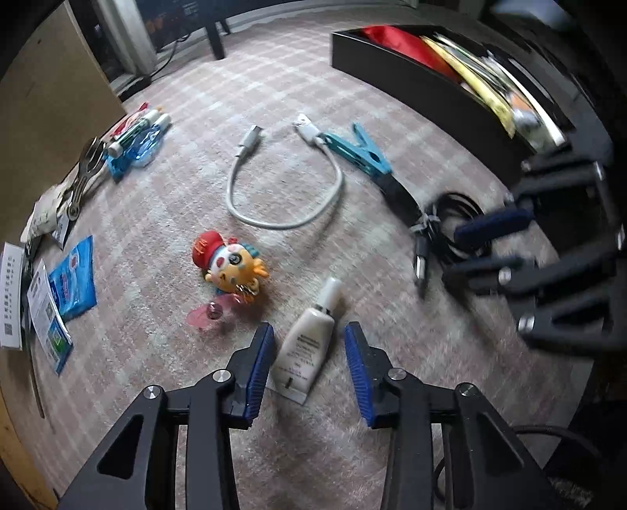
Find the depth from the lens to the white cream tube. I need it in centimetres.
About 11.7 centimetres.
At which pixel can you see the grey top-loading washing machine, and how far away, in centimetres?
Not visible.
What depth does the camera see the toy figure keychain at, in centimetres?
About 11.9 centimetres.
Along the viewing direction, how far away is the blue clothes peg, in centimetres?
About 14.9 centimetres.
